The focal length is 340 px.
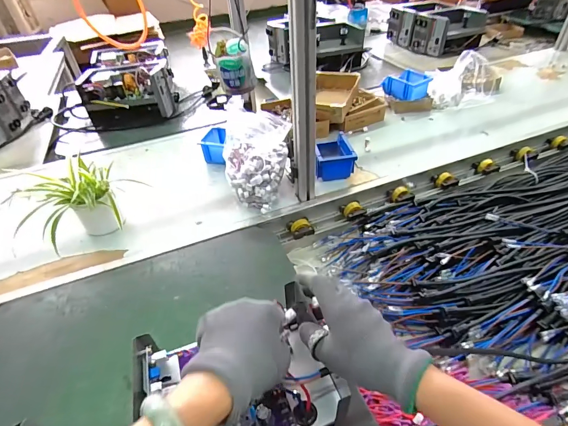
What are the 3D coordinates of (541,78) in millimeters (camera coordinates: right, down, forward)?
(1040, -542, 1349)

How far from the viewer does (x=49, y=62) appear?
1.833 meters

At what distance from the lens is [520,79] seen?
4.466 feet

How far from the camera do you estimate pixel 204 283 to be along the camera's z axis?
676 mm

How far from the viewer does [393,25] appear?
1689mm

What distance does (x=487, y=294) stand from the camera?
2.214ft

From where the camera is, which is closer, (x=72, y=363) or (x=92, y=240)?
(x=72, y=363)

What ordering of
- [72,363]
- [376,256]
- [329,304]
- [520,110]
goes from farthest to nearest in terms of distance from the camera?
1. [520,110]
2. [376,256]
3. [72,363]
4. [329,304]

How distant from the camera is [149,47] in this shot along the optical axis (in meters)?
1.427

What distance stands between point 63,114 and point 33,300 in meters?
0.917

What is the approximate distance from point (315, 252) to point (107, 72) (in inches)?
37.82

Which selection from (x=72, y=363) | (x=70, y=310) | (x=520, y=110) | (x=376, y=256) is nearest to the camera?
(x=72, y=363)

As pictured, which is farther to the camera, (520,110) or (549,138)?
(520,110)

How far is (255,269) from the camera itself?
2.298 feet

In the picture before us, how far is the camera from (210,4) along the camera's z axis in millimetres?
1520

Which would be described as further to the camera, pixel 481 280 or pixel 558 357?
pixel 481 280

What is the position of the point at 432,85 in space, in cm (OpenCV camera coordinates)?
(54.1, -46.4, 122.0)

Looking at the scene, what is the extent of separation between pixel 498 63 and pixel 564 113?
50.3cm

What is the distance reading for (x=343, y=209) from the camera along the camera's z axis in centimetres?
85.6

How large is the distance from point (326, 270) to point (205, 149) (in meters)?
0.491

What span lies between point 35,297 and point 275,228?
0.523 m

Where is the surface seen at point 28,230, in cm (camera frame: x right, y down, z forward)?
(-54.5, 3.7, 71.8)

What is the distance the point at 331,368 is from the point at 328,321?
4.4cm
